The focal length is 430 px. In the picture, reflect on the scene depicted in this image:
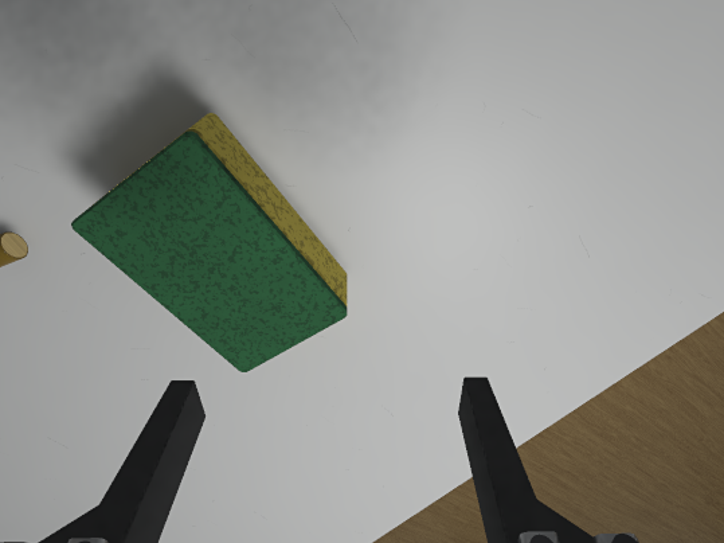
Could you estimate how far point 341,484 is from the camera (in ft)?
1.132

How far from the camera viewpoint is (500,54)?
18.3 centimetres

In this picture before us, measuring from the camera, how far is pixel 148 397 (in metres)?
0.285

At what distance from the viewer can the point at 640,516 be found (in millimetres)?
1549

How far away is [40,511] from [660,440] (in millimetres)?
1561

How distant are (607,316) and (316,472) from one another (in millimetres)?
239

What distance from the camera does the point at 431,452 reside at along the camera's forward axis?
0.327 meters

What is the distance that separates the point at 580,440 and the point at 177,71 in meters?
1.470

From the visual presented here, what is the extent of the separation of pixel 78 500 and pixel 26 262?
22.6 cm

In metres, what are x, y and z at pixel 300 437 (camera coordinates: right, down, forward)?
(-0.045, 0.121, 0.312)

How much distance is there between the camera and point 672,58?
0.185m

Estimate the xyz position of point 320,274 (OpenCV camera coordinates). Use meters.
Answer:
(-0.019, 0.002, 0.203)

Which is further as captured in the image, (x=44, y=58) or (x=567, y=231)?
(x=567, y=231)

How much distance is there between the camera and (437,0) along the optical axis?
17.2cm

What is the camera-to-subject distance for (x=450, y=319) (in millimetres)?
258
